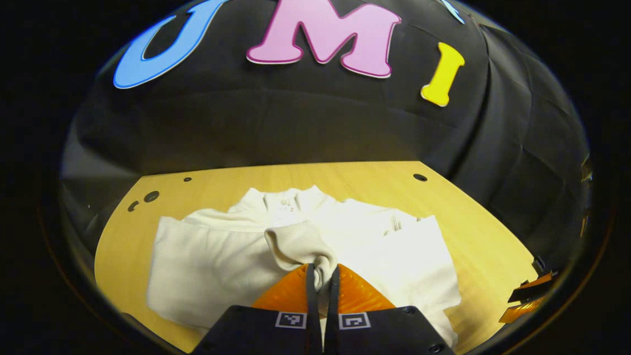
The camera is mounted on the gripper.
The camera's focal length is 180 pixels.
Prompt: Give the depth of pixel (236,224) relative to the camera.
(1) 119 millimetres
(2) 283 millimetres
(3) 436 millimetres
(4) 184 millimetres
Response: (2) 283 millimetres

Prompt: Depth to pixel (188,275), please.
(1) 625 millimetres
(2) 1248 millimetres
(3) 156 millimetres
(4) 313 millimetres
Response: (3) 156 millimetres

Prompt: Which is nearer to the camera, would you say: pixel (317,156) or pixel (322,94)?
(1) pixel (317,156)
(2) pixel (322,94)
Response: (2) pixel (322,94)

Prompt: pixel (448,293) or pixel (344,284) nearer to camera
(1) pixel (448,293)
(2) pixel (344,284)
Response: (2) pixel (344,284)

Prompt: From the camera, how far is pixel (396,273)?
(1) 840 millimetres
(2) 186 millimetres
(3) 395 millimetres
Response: (2) 186 millimetres

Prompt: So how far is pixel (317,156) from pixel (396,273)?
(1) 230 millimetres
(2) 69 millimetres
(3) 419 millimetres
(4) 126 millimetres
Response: (3) 419 millimetres

